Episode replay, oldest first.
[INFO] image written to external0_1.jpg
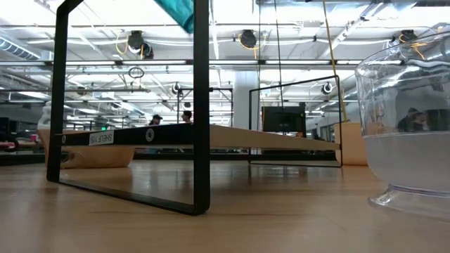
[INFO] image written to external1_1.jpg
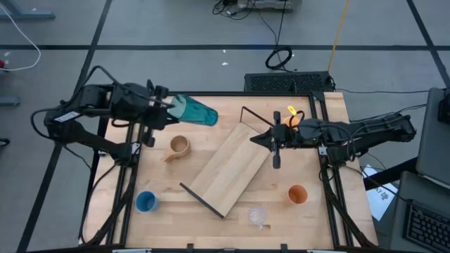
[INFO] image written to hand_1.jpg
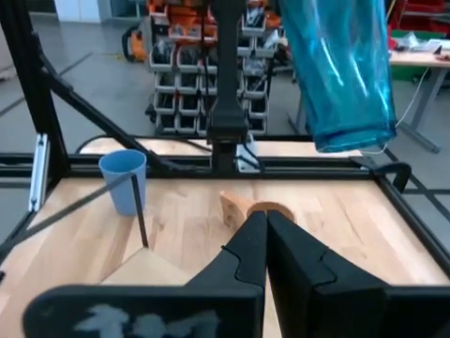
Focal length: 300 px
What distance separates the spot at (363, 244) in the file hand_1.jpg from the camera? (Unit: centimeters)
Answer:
roughly 53.9 centimeters
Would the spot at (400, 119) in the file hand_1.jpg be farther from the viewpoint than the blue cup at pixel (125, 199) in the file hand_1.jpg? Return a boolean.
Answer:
true
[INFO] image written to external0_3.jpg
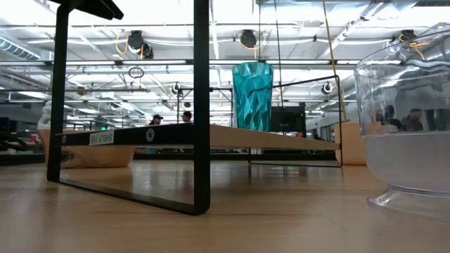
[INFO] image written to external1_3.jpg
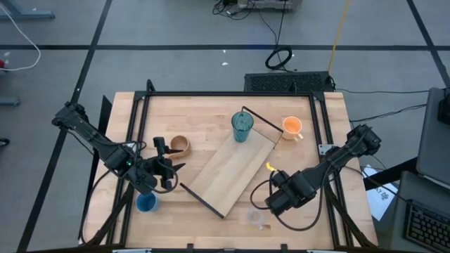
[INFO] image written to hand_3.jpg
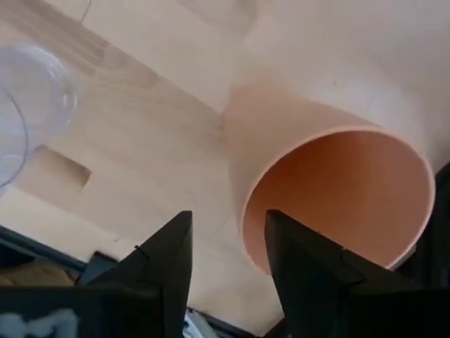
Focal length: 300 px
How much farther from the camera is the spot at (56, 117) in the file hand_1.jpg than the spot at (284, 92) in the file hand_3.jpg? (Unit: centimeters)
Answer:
37.1 centimeters
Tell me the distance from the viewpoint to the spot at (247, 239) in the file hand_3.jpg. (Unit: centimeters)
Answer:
roughly 13.4 centimeters
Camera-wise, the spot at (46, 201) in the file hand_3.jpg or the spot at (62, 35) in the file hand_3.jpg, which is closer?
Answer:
the spot at (62, 35) in the file hand_3.jpg
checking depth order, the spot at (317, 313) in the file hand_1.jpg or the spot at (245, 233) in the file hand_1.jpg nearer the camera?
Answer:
the spot at (317, 313) in the file hand_1.jpg
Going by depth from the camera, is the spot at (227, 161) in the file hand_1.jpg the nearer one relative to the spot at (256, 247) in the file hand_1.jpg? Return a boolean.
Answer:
false
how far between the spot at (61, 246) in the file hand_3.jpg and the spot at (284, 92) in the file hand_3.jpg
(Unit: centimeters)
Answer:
roughly 24.3 centimeters
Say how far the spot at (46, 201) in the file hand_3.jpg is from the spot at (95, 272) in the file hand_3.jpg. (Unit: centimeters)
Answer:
roughly 8.6 centimeters
